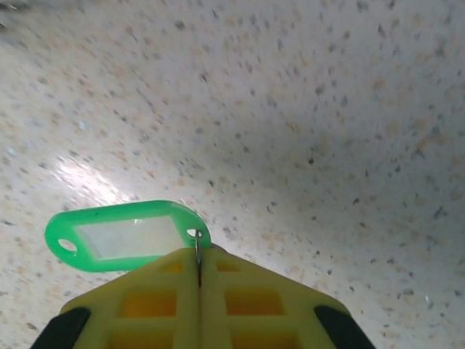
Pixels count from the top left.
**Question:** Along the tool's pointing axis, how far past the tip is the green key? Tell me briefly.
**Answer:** It's 0.8 centimeters.

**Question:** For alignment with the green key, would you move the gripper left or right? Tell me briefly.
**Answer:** Easy: left.

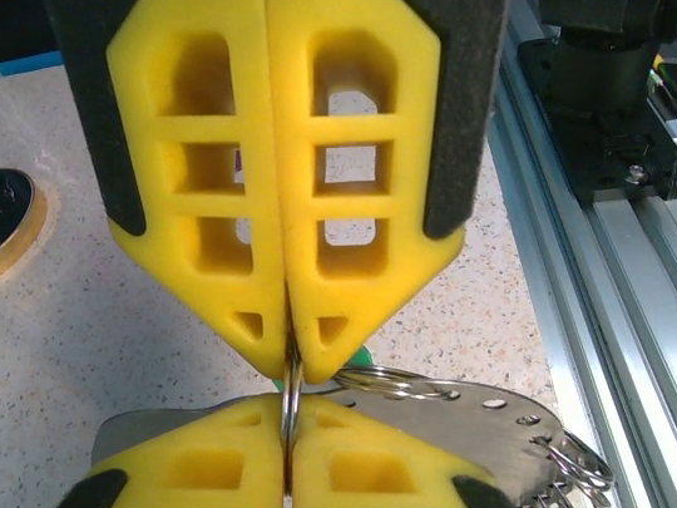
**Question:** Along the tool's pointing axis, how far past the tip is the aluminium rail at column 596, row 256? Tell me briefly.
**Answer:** It's 20.2 centimeters.

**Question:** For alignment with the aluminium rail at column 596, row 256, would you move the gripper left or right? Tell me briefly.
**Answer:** Easy: right.

